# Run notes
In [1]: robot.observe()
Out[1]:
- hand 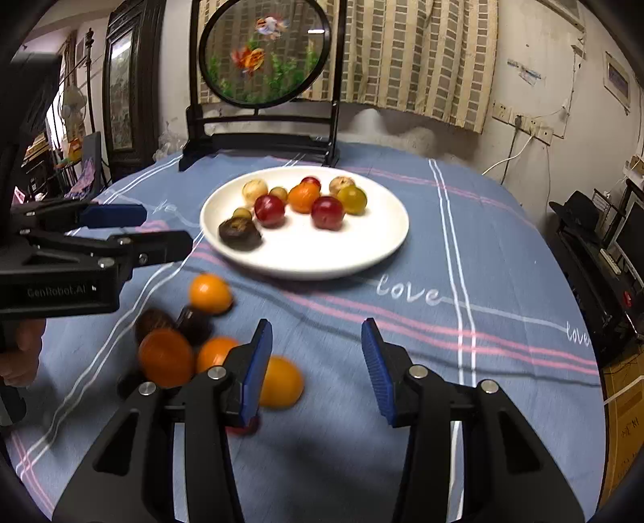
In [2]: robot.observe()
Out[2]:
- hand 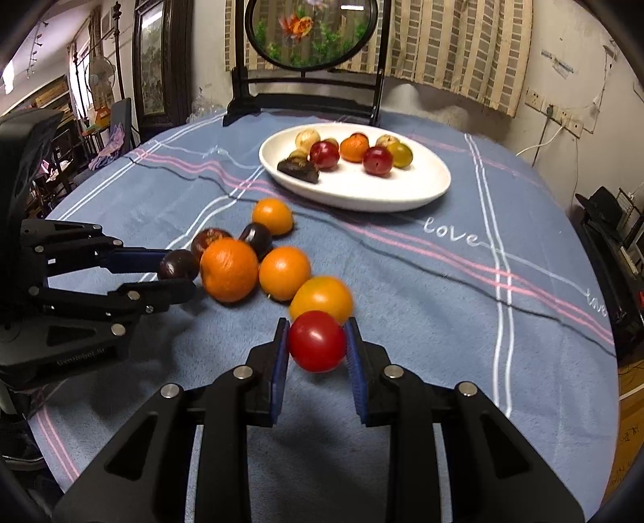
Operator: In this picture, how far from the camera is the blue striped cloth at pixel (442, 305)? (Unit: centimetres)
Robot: 17.6
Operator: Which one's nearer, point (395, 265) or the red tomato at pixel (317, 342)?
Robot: red tomato at pixel (317, 342)
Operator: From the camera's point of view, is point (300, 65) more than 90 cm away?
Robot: No.
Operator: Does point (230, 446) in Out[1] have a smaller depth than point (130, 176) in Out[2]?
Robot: Yes.
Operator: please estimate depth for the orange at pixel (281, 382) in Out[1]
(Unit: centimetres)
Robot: 13.5
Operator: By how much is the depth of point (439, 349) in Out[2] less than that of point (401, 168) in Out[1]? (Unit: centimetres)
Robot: 31.7
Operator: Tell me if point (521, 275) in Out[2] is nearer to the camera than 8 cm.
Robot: No.
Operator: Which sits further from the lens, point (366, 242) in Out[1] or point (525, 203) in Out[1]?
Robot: point (525, 203) in Out[1]
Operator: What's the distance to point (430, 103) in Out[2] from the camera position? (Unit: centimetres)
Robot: 84.4
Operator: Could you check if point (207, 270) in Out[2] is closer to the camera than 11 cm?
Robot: No.
